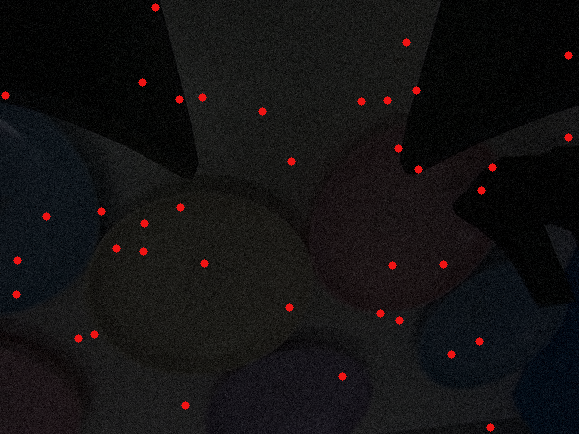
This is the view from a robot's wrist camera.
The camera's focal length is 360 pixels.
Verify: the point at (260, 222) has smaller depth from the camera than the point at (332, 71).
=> no
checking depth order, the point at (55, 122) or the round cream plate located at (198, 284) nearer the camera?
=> the point at (55, 122)
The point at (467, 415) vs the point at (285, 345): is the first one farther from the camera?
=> yes
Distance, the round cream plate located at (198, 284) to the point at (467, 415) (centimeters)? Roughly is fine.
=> 48 centimeters
